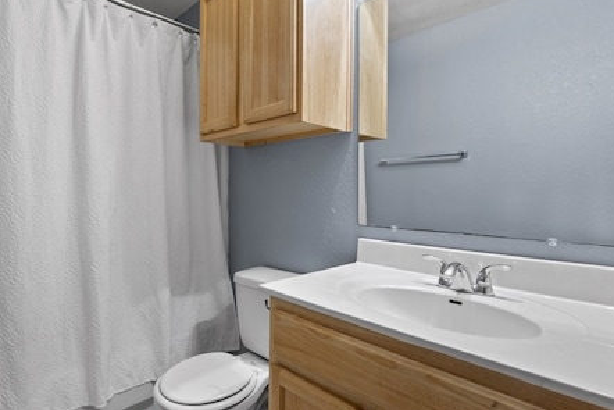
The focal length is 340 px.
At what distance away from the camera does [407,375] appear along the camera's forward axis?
754mm

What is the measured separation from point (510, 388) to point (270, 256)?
1224 mm

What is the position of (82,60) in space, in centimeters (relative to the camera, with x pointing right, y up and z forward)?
(-99, 64, 134)

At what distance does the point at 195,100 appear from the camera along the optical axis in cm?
183

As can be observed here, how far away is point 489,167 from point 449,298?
42 cm

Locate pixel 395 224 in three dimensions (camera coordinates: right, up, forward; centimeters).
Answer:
(31, -7, 133)

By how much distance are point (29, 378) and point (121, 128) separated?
1113 millimetres

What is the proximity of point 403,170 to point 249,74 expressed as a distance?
70 centimetres

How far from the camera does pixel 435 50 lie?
1.22 m

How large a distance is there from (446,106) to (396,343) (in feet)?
2.63

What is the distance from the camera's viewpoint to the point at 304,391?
3.03 feet

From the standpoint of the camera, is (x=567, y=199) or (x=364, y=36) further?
(x=364, y=36)

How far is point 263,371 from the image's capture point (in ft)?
4.63

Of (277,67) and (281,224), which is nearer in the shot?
(277,67)

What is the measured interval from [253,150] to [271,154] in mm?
147

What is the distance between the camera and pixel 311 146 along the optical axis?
60.8 inches

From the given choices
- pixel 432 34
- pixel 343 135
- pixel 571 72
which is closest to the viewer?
pixel 571 72

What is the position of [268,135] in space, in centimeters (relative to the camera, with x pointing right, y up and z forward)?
(-19, 32, 154)

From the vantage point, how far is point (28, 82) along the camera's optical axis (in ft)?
3.93

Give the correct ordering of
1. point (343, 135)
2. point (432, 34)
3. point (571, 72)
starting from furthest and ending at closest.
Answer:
1. point (343, 135)
2. point (432, 34)
3. point (571, 72)

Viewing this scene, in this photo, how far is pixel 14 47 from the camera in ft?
3.78

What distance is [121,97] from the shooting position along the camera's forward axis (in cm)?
149
